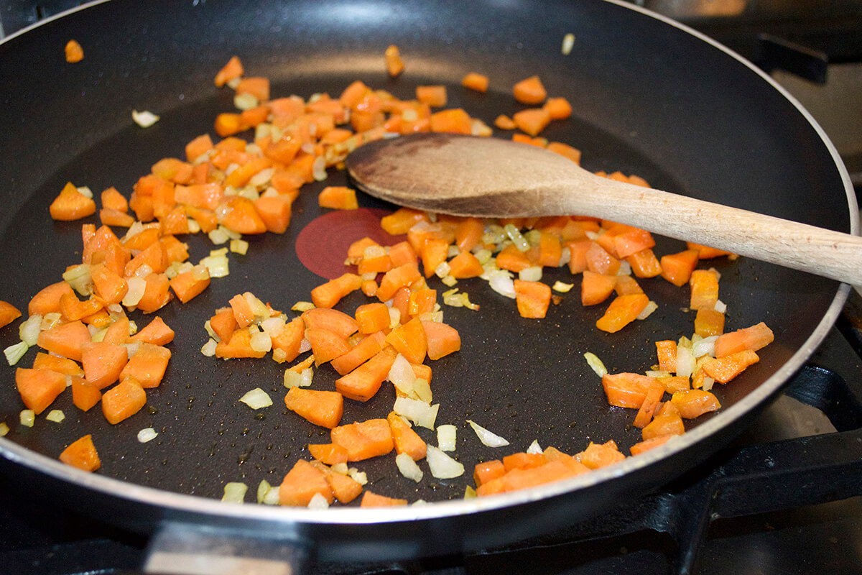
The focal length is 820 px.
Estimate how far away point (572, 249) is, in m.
0.322
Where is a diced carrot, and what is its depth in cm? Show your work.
Location: (363, 439)
Edge pixels: (332, 439), (392, 439)
Span in the image = 392 - 332 = 60 px
Real span ~ 1.9 cm
Depth = focal length * real span / span in the image = 820 * 1.9 / 60 = 26.0 cm
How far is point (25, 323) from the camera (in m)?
0.289
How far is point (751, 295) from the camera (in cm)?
31.0
